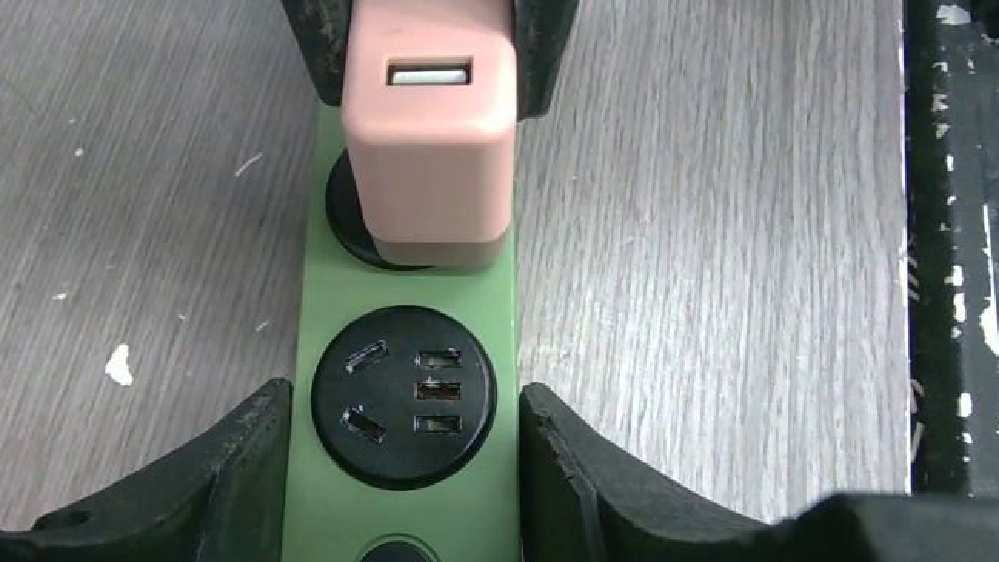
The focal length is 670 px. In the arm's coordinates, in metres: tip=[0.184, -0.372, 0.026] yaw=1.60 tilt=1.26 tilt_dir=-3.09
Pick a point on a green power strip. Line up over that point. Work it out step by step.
Green power strip: at (454, 516)
Spot straight below the gripper: (401, 401)
Error right in the image ~ 0.012 m
Error up in the image ~ -0.026 m
Image right, in the arm's axes = (cos(yaw), sin(yaw)) = (cos(1.60), sin(1.60)) = (-0.029, 1.000)
Image up, in the arm's axes = (-sin(yaw), cos(yaw)) = (-1.000, -0.029)
Move = error right * image right + error up * image up = 0.012 * (-0.029, 1.000) + (-0.026) * (-1.000, -0.029) = (0.026, 0.013) m
Goal = tip + move = (0.184, -0.372) + (0.026, 0.013) = (0.210, -0.359) m
Length of the move = sqrt(0.026**2 + 0.013**2) = 0.029 m
Lined up before the move (within 0.02 m)? 0.029 >= 0.02, so no
